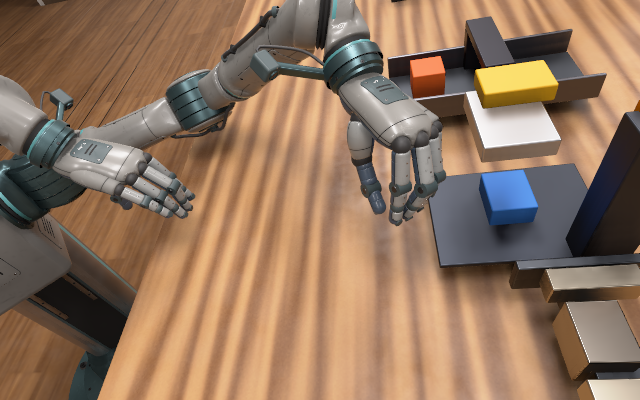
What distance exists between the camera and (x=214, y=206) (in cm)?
63.4

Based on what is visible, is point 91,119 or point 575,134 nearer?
point 575,134

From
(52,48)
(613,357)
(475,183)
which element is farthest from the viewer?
(52,48)

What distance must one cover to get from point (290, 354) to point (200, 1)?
353.1 cm

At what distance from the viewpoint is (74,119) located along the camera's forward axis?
2.43 metres

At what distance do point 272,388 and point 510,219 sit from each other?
1.093 feet

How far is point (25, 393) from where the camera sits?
131.0 centimetres

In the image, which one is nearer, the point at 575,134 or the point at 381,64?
the point at 381,64

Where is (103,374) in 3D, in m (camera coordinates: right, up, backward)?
(-0.620, -0.500, -1.129)

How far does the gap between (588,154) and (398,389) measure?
42.1 centimetres

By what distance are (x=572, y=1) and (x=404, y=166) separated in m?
0.74

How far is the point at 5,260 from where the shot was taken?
66.2 cm

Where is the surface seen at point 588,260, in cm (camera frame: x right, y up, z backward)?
(26.3, -5.9, -38.7)

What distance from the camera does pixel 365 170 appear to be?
1.365ft

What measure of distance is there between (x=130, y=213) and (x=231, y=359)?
1.52m

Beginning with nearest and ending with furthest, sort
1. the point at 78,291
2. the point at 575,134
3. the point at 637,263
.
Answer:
1. the point at 637,263
2. the point at 575,134
3. the point at 78,291

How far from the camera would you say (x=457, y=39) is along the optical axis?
0.81m

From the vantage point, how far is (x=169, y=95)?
2.131 ft

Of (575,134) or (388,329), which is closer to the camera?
(388,329)

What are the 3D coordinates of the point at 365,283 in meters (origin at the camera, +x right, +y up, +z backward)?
(0.057, -0.104, -0.494)

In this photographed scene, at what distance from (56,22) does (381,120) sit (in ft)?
14.62

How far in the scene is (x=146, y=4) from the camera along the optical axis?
3.52 metres

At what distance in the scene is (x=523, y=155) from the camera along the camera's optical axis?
0.33 m
